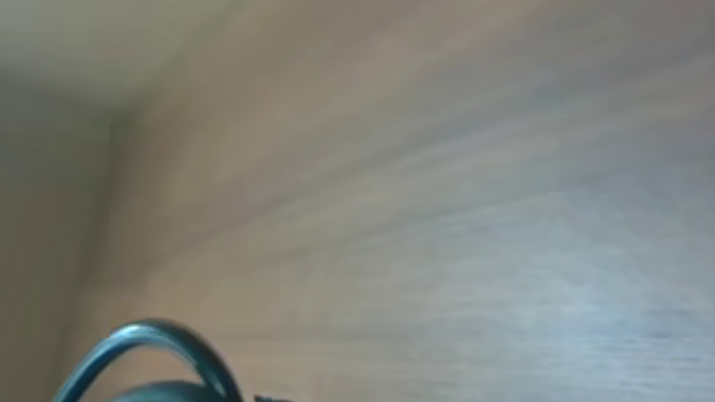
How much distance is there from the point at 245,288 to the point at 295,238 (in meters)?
0.071

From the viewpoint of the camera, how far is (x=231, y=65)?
27.21 inches

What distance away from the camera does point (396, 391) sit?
14.54 inches

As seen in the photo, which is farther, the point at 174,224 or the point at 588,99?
the point at 174,224

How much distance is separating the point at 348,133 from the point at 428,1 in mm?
95

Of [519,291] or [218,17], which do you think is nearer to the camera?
[519,291]

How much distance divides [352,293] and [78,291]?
2.115 feet

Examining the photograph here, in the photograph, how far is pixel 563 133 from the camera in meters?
0.324

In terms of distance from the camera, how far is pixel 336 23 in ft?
1.731

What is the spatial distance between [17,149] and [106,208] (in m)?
0.157

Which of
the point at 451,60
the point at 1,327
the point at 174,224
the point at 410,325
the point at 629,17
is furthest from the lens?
the point at 1,327

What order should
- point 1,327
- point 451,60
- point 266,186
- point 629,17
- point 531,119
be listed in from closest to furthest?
1. point 629,17
2. point 531,119
3. point 451,60
4. point 266,186
5. point 1,327

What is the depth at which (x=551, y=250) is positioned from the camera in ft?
1.028

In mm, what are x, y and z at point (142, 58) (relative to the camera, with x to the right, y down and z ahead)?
(-263, -175, 873)

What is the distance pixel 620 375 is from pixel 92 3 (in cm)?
67.7

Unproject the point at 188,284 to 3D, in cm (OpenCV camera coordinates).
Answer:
(-14.7, 7.2, 63.2)

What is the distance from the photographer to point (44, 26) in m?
0.823

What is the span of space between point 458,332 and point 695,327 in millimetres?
110

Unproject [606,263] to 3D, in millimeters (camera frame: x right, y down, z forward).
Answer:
(90, 23, 290)

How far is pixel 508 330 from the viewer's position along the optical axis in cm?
32.1

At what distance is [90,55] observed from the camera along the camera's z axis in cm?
88.1

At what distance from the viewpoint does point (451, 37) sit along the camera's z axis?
40.9 cm

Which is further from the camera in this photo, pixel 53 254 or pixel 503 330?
pixel 53 254
